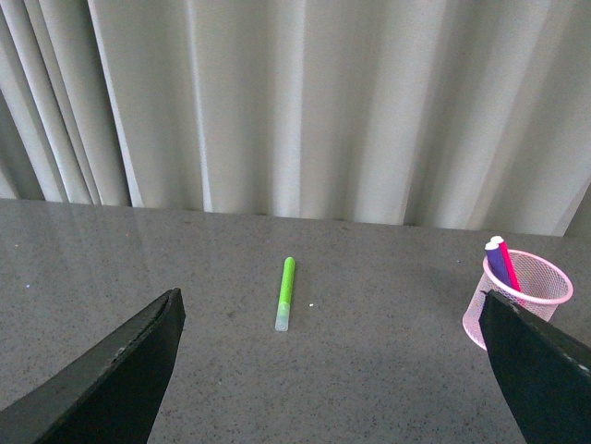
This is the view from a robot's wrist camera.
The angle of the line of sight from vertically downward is 61°.
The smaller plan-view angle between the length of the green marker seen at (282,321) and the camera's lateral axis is 86°.
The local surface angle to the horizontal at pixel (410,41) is 85°.
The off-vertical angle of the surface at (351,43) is 7°.
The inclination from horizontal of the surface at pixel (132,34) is 86°.
